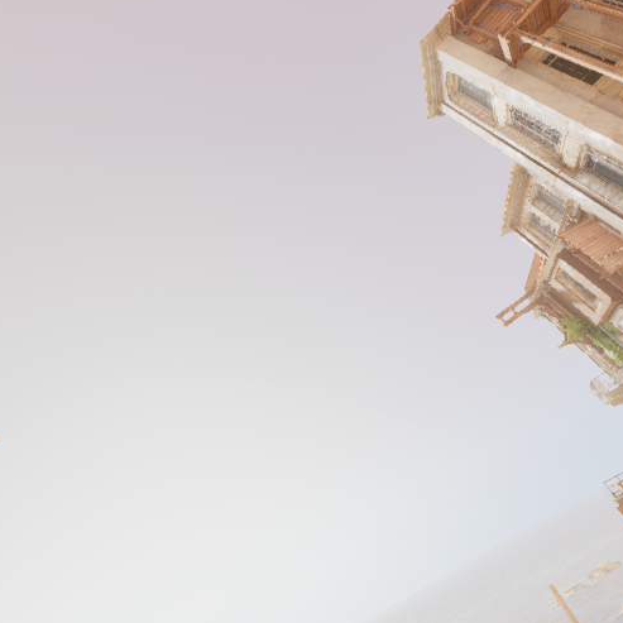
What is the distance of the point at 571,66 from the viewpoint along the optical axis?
52.6 feet

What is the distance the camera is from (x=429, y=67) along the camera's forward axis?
809 inches

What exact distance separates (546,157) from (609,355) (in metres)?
15.0

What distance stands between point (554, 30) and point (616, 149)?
6150 mm

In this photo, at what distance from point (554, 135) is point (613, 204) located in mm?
3608

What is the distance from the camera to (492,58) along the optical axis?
17.5 m

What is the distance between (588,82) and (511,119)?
3.00 m

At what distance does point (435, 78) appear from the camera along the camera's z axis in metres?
20.9

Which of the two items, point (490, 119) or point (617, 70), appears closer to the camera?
point (617, 70)

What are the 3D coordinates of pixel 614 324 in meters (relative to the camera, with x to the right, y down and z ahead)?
(17.45, 0.82, 24.09)

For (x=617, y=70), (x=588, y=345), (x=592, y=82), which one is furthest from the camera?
(x=588, y=345)

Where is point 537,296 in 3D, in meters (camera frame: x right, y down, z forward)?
(16.35, -0.99, 30.14)

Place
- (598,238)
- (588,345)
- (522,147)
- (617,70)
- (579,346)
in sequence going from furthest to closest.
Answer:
(579,346)
(588,345)
(598,238)
(522,147)
(617,70)

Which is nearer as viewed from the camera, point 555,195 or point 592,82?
point 592,82

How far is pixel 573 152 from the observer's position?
16.0 meters

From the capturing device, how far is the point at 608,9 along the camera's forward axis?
13.8 metres

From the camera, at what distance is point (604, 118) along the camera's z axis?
14238 millimetres

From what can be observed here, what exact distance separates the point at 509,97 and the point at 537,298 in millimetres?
16362

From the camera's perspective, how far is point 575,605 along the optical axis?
171ft

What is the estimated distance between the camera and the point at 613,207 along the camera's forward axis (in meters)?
15.5

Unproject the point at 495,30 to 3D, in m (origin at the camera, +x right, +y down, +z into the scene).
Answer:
(7.98, -12.15, 18.50)

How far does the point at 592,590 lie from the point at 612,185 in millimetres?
59838

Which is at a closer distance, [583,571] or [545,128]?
[545,128]
